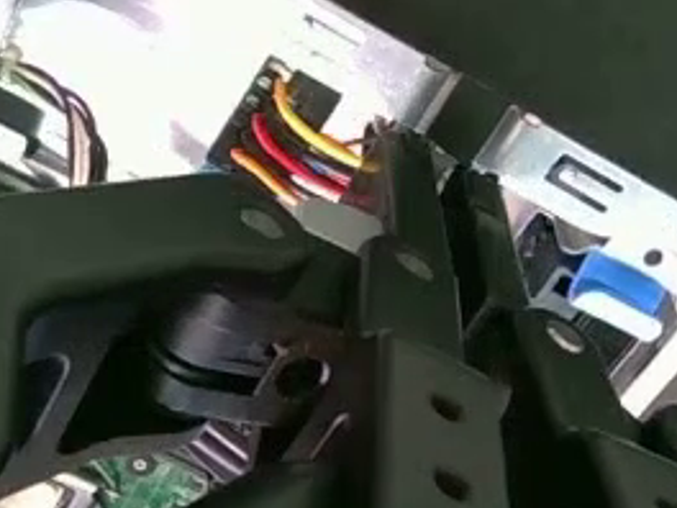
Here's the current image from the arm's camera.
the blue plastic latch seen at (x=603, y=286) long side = 17 mm.
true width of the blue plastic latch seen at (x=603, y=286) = 11 mm.
